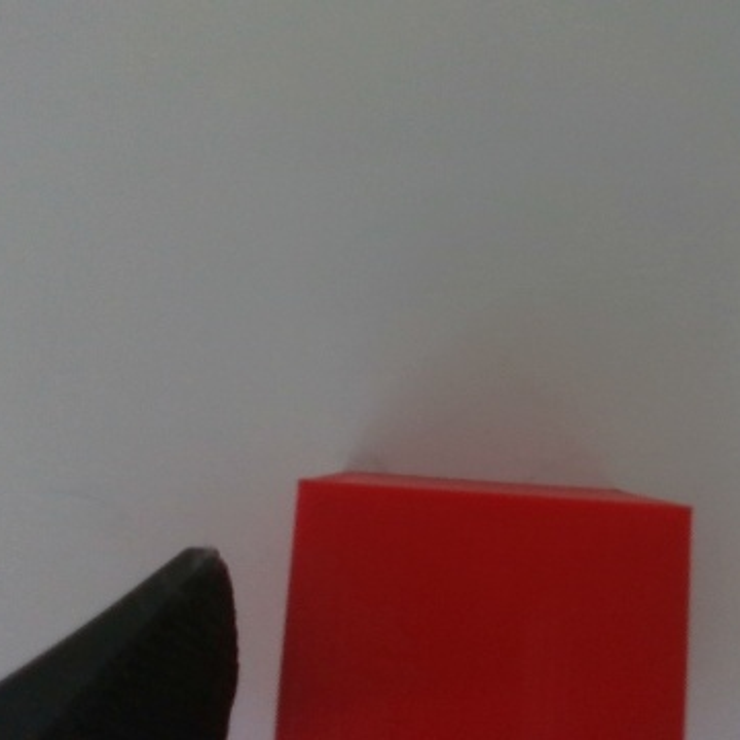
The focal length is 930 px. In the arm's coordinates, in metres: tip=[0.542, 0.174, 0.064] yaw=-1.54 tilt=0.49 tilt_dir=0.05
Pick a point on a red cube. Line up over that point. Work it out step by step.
Red cube: pixel (488, 625)
Going straight down, the gripper lands at: (518, 615)
Gap right in the picture ≈ -0.004 m
Gap up in the picture ≈ -0.001 m
Picture right, in the arm's axes = (cos(yaw), sin(yaw)) = (cos(-1.54), sin(-1.54)) = (0.031, -1.000)
Picture up, in the arm's axes = (-sin(yaw), cos(yaw)) = (1.000, 0.031)
Move = gap right × picture right + gap up × picture up = -0.004 × (0.031, -1.000) + (-0.001) × (1.000, 0.031) = (-0.001, 0.004) m
Goal = tip + move = (0.542, 0.174) + (-0.001, 0.004) = (0.541, 0.178) m
Distance to move = √((-0.001)² + 0.004²) = 0.004 m
Lined up already (within 0.02 m)? 0.004 < 0.02, so yes
